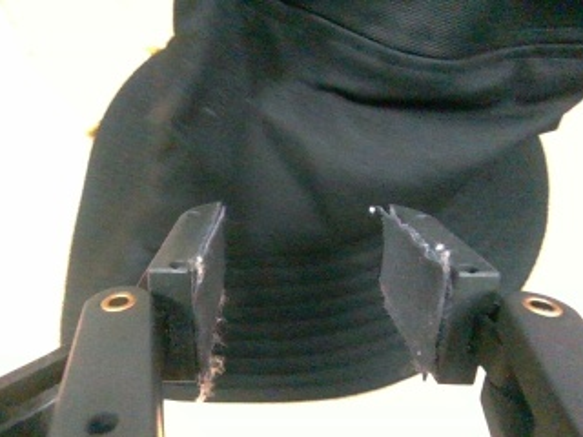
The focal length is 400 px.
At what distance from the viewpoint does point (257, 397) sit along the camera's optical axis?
6.69 inches

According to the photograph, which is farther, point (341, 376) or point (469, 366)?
point (341, 376)

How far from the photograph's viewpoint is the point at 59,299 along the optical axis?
17.5 centimetres

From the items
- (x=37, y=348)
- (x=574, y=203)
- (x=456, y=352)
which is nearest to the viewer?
(x=456, y=352)

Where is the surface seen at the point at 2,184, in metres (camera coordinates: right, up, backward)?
(-0.155, 0.018, -0.200)

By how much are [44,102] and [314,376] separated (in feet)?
0.72

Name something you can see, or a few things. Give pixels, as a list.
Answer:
- black cap (352, 137)

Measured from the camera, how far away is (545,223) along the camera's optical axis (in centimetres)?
23.4

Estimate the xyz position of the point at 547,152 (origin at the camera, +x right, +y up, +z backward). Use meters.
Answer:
(0.162, 0.042, -0.262)

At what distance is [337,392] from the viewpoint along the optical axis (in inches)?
6.91

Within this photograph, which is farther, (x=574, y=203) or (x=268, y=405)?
(x=574, y=203)

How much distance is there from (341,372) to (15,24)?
30.5 centimetres

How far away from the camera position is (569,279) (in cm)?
22.0

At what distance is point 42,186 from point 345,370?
0.18m

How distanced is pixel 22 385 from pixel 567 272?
250 millimetres

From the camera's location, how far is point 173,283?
2.85 inches

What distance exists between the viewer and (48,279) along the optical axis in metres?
0.18

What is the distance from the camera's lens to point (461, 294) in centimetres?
7.6
